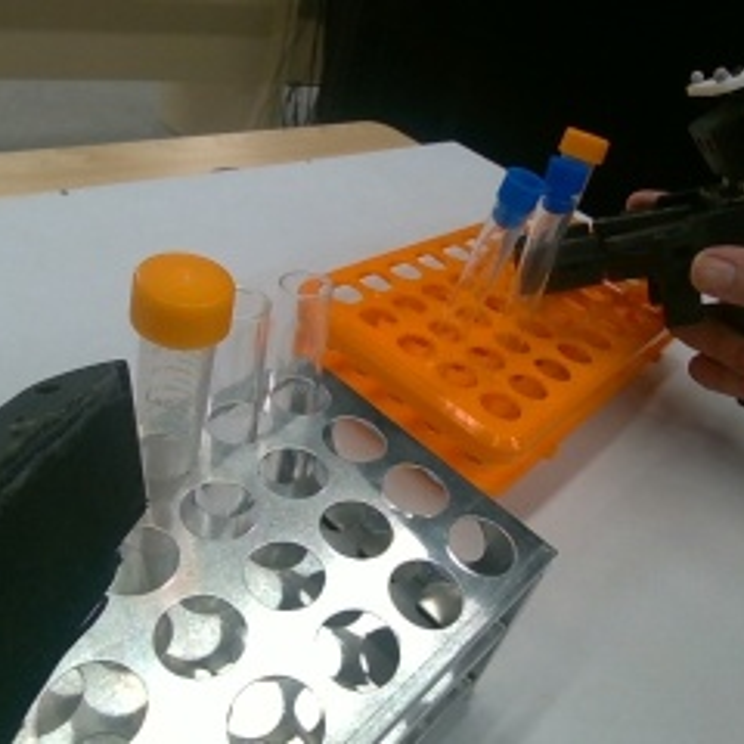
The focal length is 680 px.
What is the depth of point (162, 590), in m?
0.143
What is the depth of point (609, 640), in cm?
25.4
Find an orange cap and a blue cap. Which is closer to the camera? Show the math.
Orange cap: pixel (184, 289), depth ≈ 13.8 cm
Blue cap: pixel (565, 168), depth ≈ 26.8 cm
Depths: 13.8 < 26.8
Closer to the camera: orange cap
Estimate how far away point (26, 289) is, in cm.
32.8
